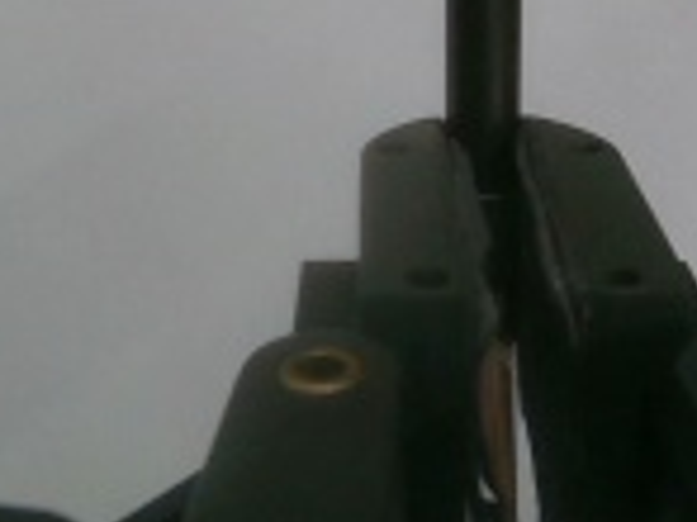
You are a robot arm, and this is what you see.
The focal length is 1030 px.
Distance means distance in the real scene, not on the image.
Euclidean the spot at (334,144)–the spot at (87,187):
4.9 cm
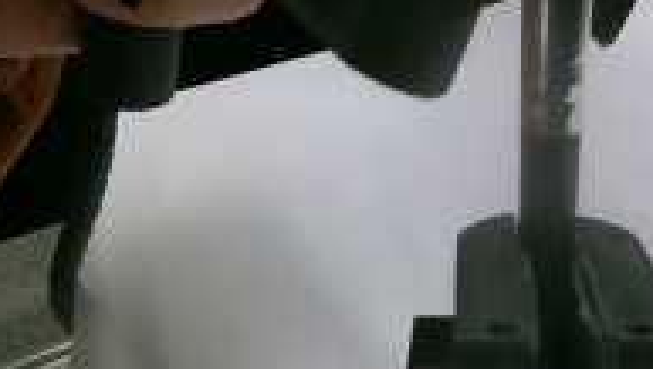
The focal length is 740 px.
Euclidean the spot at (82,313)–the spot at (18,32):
14.7 cm
